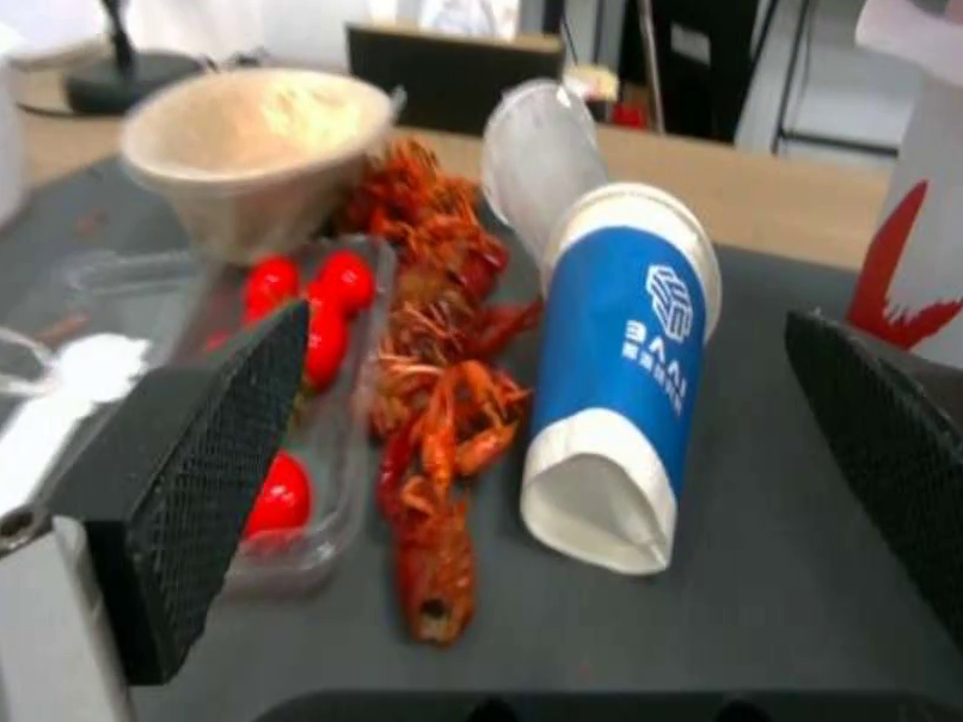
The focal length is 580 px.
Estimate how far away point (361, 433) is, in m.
0.240
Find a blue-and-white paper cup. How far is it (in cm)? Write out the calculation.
Position in the image: (631, 275)
Edges: (541, 360), (695, 391)
Span in pixels = √((695 − 541)² + (391 − 360)²) = 157 px
Real span ≈ 6.7 cm
Depth = focal length × real span ÷ span in pixels = 580 × 6.7 ÷ 157 = 24.8 cm
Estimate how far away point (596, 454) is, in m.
0.204
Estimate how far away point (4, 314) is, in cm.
34.8
